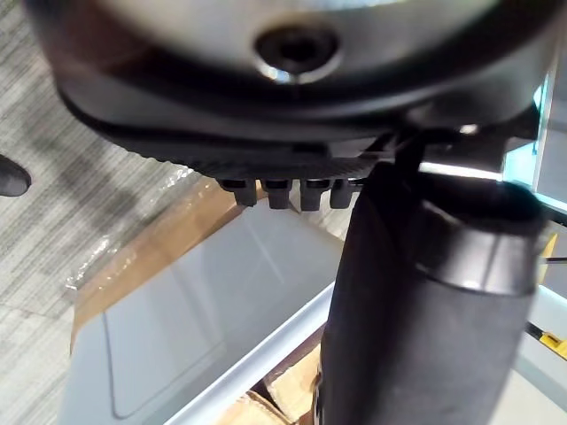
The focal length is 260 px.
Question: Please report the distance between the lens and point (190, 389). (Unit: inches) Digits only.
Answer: 13.2

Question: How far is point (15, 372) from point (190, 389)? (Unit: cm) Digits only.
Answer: 74.3

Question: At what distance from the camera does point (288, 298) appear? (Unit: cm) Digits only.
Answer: 35.0

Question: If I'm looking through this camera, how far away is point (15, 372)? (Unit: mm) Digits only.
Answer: 691

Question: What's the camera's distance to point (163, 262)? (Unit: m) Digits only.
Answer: 0.569

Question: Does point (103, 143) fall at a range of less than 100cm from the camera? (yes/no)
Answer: yes

